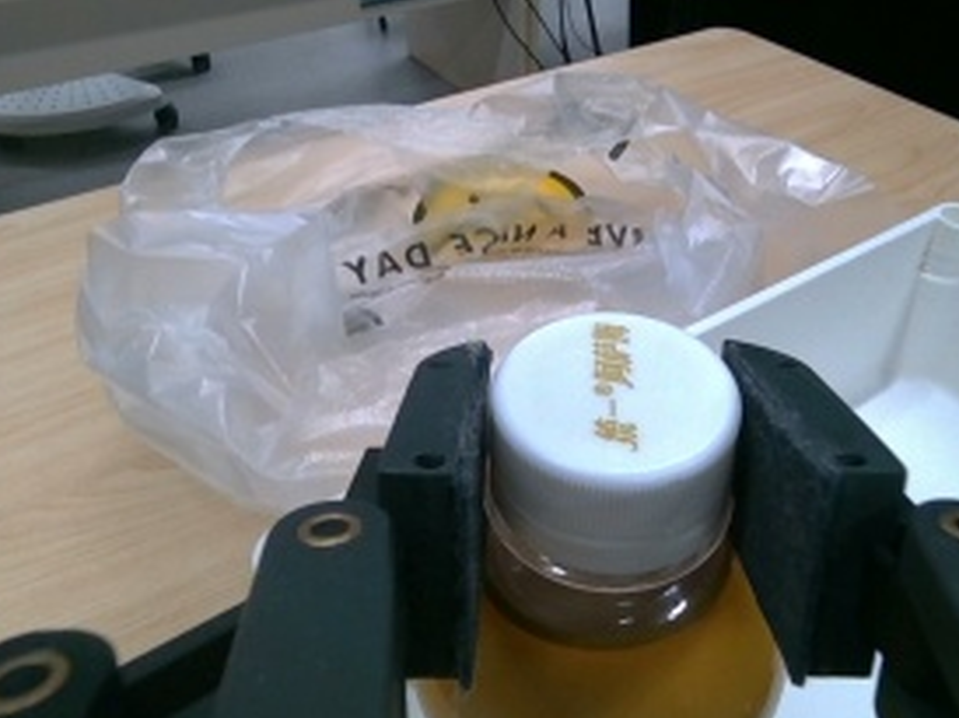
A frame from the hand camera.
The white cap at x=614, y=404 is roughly 2.8 cm across.
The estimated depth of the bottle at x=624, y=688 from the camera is 9.0 cm.
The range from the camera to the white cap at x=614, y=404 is 9.1 cm.
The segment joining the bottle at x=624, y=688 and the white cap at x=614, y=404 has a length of 3.4 cm.
